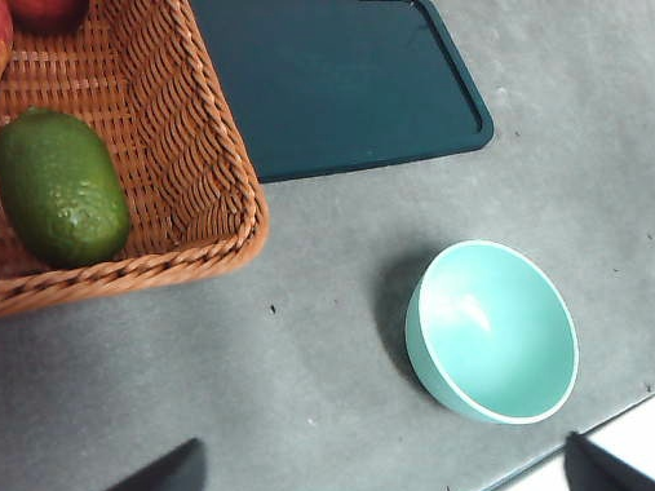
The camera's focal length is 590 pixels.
If the robot shifts sideways to the camera's left, does it go away from or toward the brown wicker basket at (211, 142)?
(1) toward (2) away from
1
Starting at the middle of the photo, does the path to the dark green avocado head towards or away from the left border?
(1) towards (2) away from
1
In the picture, is moving to the dark green avocado from the centre a move away from or towards the right edge?
(1) towards (2) away from
2
If the brown wicker basket at (211, 142) gets towed away from the middle of the image, which side goes last, right or left?
(1) right (2) left
1
